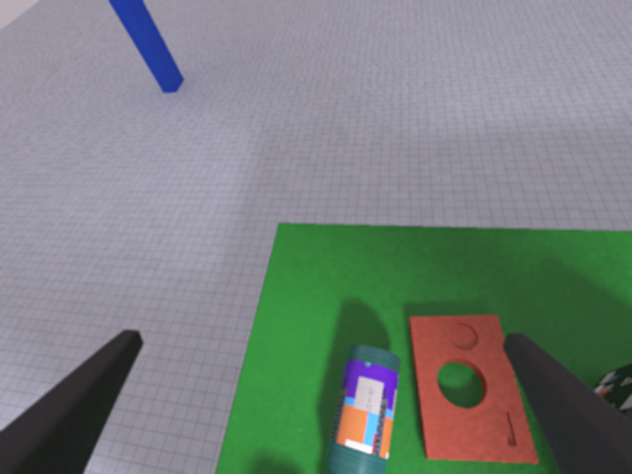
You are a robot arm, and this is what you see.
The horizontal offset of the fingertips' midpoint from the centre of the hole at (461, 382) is 0.099 meters.
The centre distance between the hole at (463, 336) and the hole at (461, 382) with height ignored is 0.044 meters.
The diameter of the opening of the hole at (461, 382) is 0.044 meters.
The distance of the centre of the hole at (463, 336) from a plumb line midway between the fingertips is 0.129 meters.
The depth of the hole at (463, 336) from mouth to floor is 0.005 meters.
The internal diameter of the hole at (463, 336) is 0.028 meters.
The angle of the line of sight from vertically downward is 35 degrees.
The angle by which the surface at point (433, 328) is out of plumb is 90 degrees.
